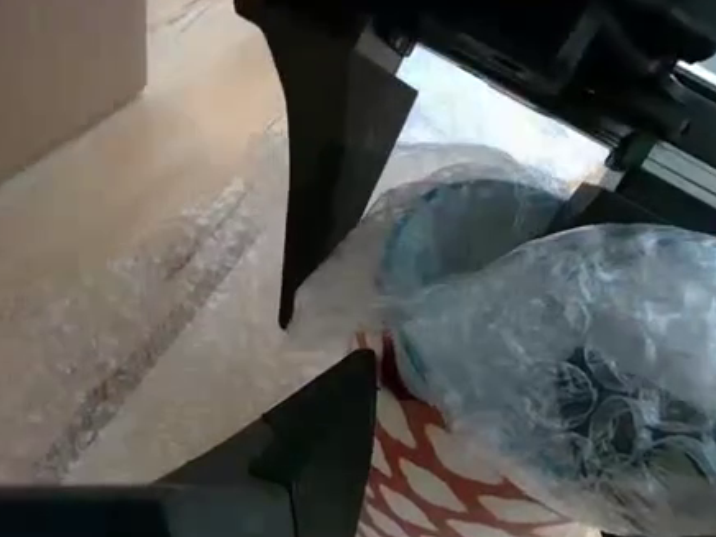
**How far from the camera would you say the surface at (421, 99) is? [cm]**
Maybe 34.9cm.

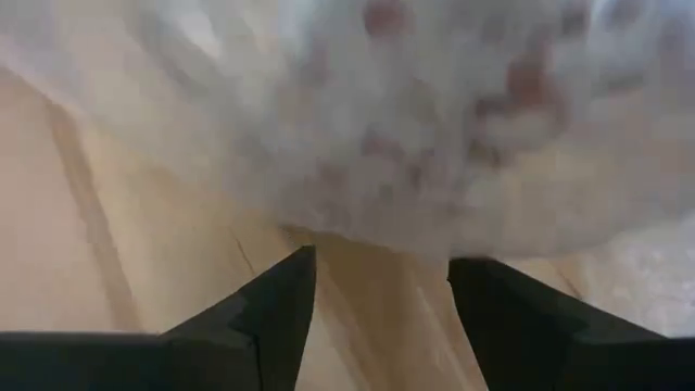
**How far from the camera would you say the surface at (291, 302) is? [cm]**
Maybe 7.6cm.

